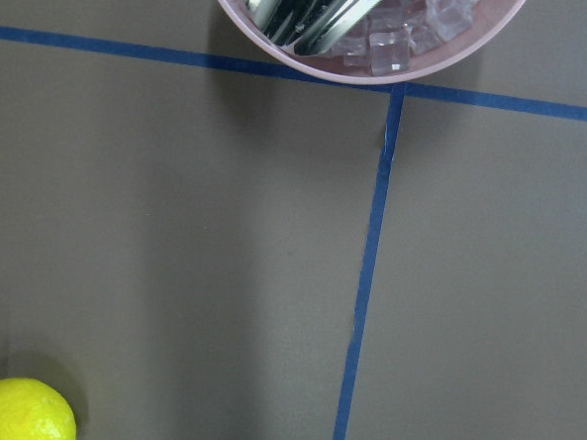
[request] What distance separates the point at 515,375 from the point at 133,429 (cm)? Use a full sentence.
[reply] distance from the point at 515,375 to the point at 133,429 is roughly 31.8 cm
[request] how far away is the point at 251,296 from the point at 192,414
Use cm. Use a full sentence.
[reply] The actual distance between the point at 192,414 and the point at 251,296 is close to 11.3 cm.
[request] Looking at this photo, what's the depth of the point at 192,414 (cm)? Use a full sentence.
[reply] The point at 192,414 appears at a camera distance of 38.3 cm.
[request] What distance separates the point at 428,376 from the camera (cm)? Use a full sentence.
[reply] The point at 428,376 appears at a camera distance of 37.2 cm.
